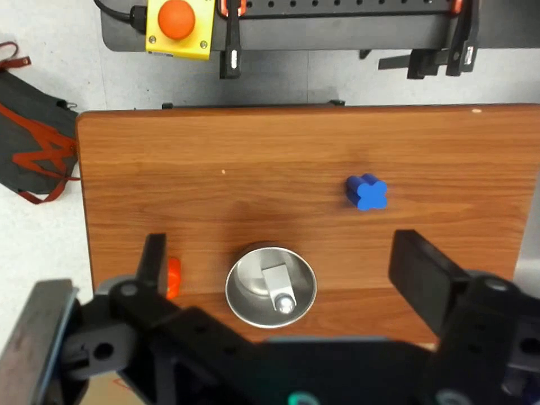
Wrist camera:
Question: If the blue lobed block seen at (x=370, y=193) slid into the shiny metal cap seen at (x=279, y=283), which way would the shiny metal cap seen at (x=279, y=283) get knocked from the camera's view, left or right?
Answer: left

Question: Suppose the shiny metal cap seen at (x=279, y=283) slid a tiny bit right within the picture. Would its on-screen distance from the blue lobed block seen at (x=370, y=193) grow?
Answer: no

Question: Suppose a drawer is sized exactly for the steel bowl seen at (x=245, y=297). Could the blue lobed block seen at (x=370, y=193) go in it?
Answer: yes

Question: When sorting by increasing size, is it an error if the blue lobed block seen at (x=370, y=193) comes later than the steel bowl seen at (x=245, y=297)?
Answer: yes

